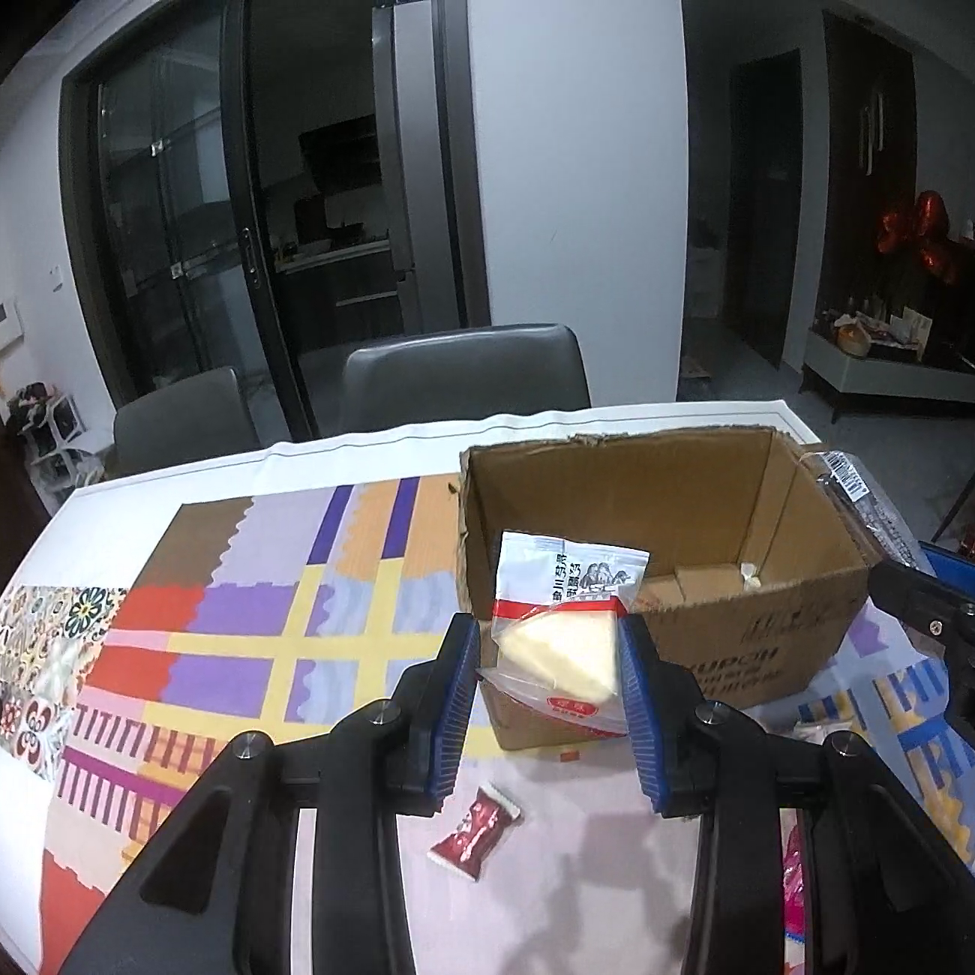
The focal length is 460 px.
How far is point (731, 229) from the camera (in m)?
2.761
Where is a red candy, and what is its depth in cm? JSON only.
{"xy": [462, 851], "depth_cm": 21.9}
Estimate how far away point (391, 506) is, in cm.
50.4
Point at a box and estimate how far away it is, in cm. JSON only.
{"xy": [716, 499], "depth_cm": 34.8}
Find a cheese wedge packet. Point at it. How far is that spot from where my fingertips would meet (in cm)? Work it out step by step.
Where the fingertips would meet: pixel (545, 630), depth ≈ 13.1 cm
Cheese wedge packet: pixel (562, 597), depth ≈ 12.3 cm
Forward = object depth - fingertip depth = 12.3 - 13.1 = -0.8 cm
Right of the fingertips ≈ 0.4 cm
Down from the fingertips ≈ -1.1 cm
Straight-line distance = sqrt(forward^2 + right^2 + down^2) = sqrt((-0.8)^2 + 0.4^2 + (-1.1)^2) = 1.4 cm
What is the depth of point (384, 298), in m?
2.902
